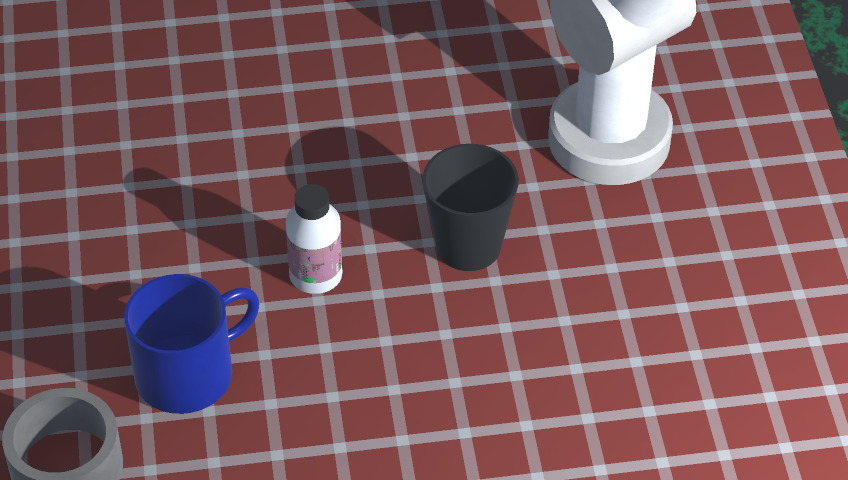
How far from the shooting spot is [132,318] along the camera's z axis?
71.31 inches

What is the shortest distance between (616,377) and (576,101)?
30.1 centimetres

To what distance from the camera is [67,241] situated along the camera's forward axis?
1.953 m

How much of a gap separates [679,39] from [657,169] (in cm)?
18.1

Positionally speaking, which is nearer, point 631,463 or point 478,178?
point 631,463

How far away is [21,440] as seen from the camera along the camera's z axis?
1783 mm

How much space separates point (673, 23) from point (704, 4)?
0.284 m

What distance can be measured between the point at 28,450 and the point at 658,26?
0.655 metres

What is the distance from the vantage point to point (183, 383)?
1797 mm

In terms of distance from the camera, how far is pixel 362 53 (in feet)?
6.923

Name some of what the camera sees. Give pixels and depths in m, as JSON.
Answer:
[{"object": "mug", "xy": [181, 326], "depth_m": 1.869}]

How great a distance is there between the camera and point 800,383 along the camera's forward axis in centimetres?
185.3

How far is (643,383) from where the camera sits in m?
1.852

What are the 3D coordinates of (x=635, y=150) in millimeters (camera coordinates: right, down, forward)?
(196, -83, 1980)

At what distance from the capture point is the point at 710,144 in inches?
80.05

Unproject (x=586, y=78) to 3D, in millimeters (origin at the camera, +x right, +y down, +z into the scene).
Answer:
(148, -147, 1944)

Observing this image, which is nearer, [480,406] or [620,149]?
[480,406]
